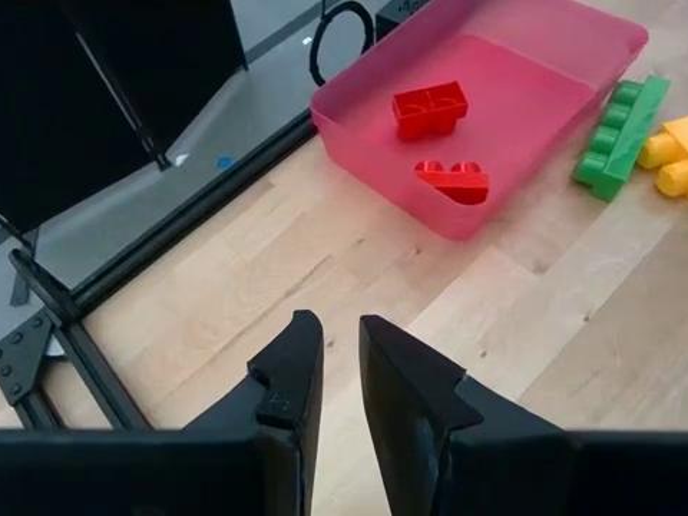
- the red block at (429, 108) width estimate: 44mm
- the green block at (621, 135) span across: 42mm
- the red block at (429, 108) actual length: 67mm
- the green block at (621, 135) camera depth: 391mm
